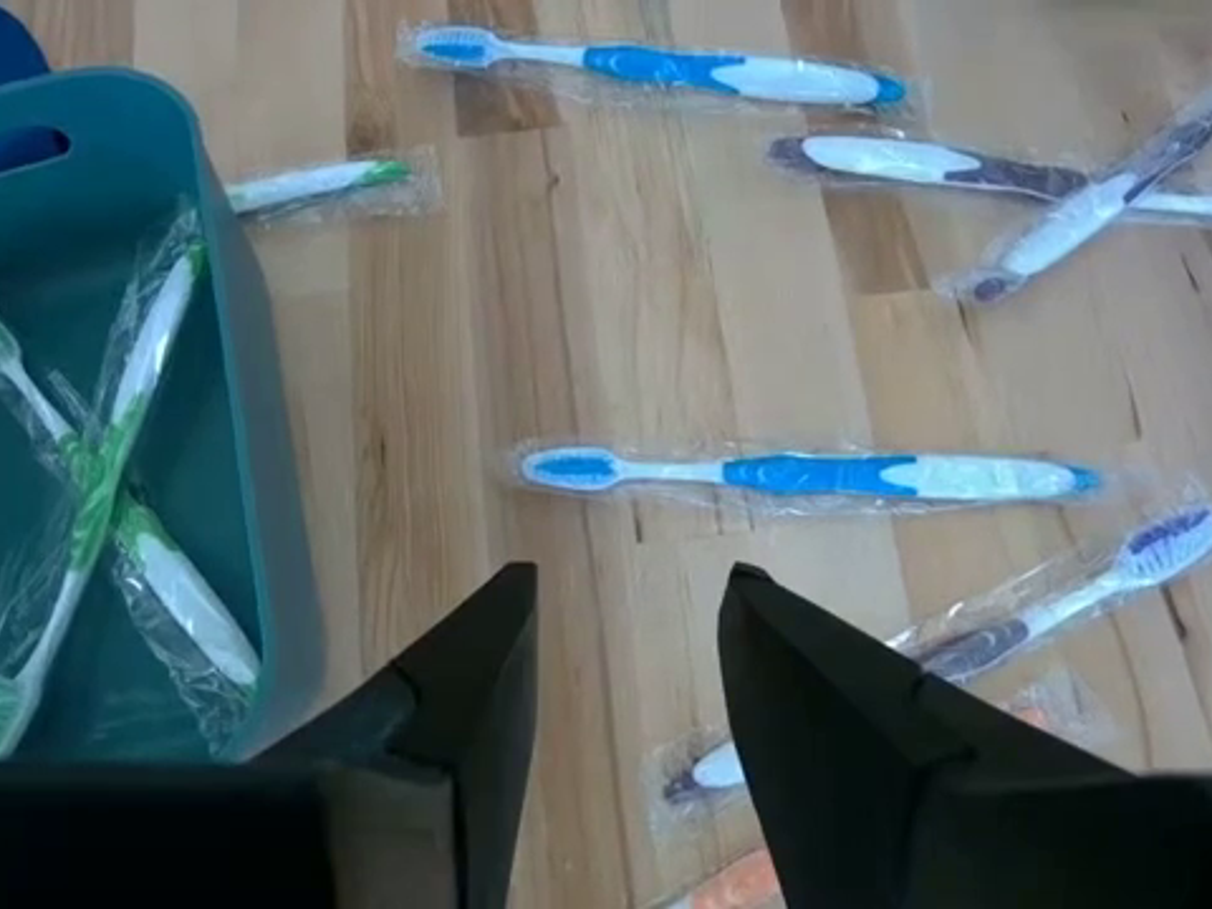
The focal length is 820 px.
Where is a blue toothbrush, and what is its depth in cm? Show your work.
Position in the image: (448, 46)
Edge pixels: (409, 42), (904, 92)
Size in the image = sqrt((904 - 409)^2 + (92 - 42)^2) = 498 px
Actual size: about 19.0 cm
Depth = focal length * actual size / size in the image = 820 * 19.0 / 498 = 31.3 cm
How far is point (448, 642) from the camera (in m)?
0.080
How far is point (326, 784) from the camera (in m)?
0.035
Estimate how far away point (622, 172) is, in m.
0.305
